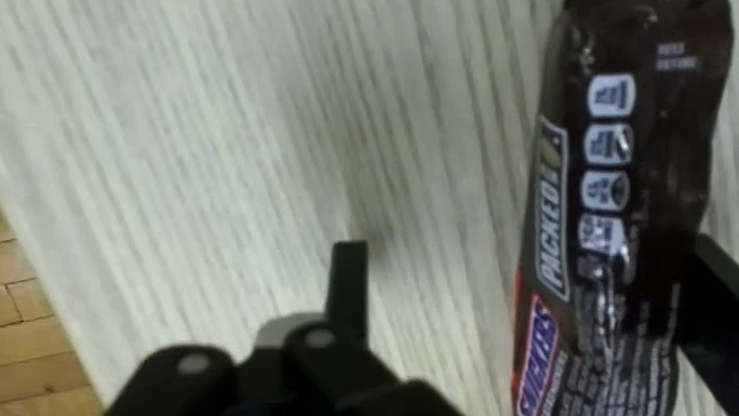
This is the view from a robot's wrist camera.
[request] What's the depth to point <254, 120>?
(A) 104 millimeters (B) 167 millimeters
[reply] B
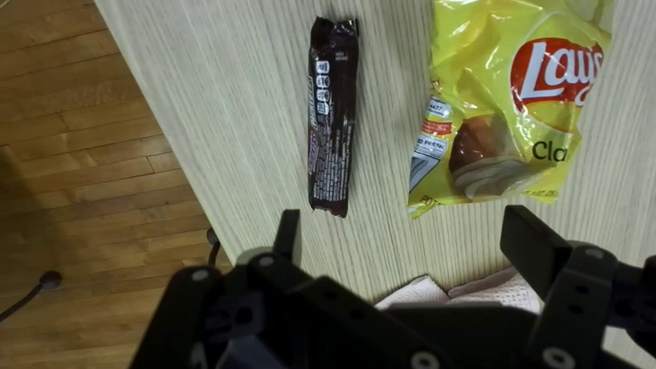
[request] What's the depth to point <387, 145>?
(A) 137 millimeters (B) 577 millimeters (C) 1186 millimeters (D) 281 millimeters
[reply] D
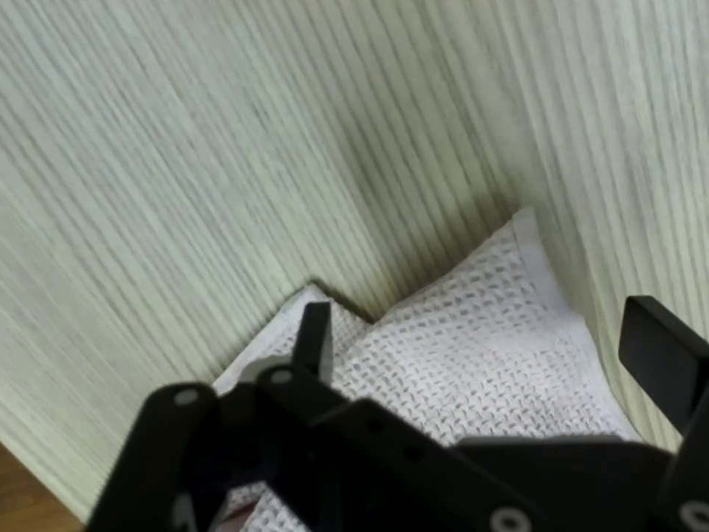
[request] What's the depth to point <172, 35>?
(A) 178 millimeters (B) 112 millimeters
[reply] A
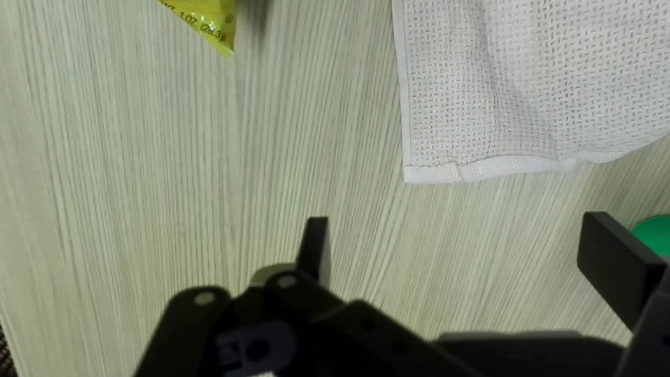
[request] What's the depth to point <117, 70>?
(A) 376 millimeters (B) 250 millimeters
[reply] A
